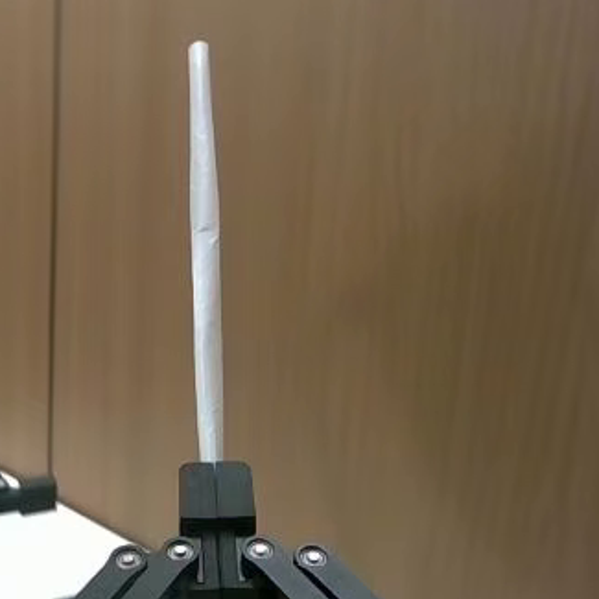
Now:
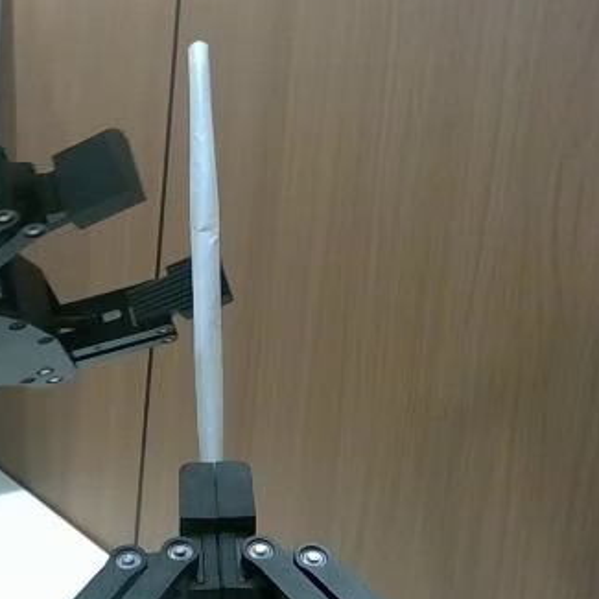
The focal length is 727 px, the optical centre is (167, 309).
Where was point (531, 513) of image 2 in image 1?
[387, 397]
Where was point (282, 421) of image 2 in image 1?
[178, 343]
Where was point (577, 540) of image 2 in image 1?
[422, 414]
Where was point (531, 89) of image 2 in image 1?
[374, 39]
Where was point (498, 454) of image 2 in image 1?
[359, 351]
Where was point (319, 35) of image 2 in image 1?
out of view
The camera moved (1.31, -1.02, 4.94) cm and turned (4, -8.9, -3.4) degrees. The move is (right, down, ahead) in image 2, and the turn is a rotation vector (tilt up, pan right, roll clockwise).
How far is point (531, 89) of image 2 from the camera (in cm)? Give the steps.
Match in image 1: (374, 39)
Lens distortion: small
With the camera's turn undone = (374, 39) rotated by (-4, 8.9, 3.4) degrees = (511, 98)
Shift in x = 511 - 531 = -20 px
Pixels from centre = 511 - 167 = 344 px
Depth = (focal length · move right - pixels from centre · move ahead) / shift = (727 · 1.31 - 344 · 4.94) / (-20) = (952.37 - 1699.36) / (-20) = -746.99 / (-20) = 37.3 cm
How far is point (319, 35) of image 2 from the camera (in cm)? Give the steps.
Match in image 1: out of view, so can't triangulate
Depth ≈ 47.6 cm
